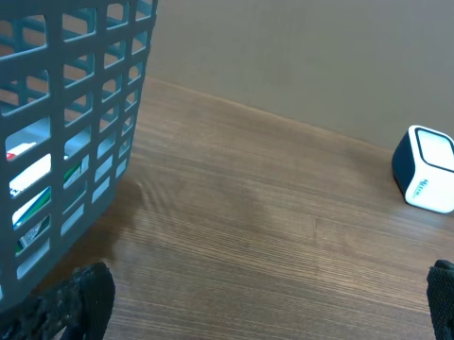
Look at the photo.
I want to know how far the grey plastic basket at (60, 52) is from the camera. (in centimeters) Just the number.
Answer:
13.9
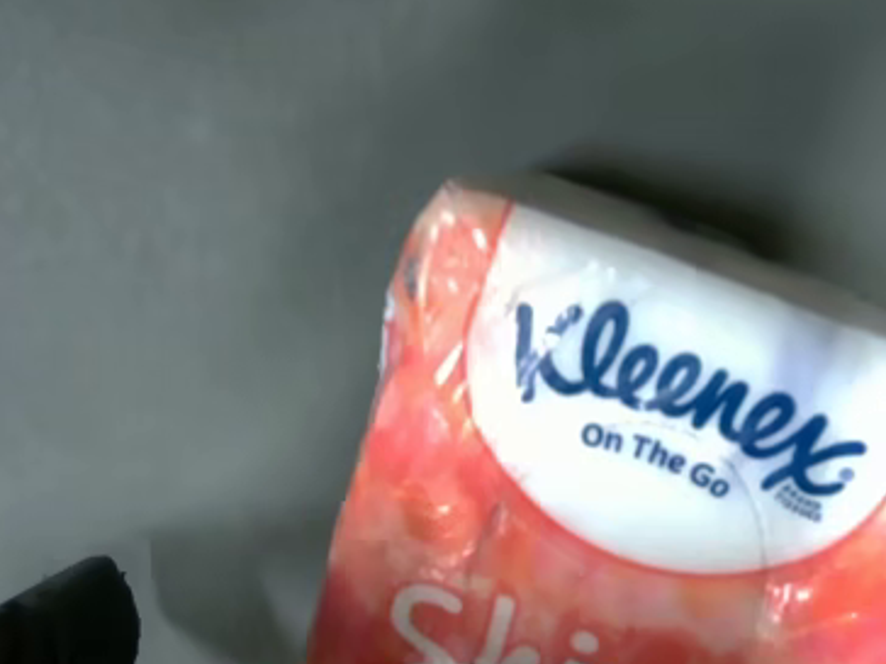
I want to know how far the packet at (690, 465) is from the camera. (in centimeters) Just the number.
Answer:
7.2
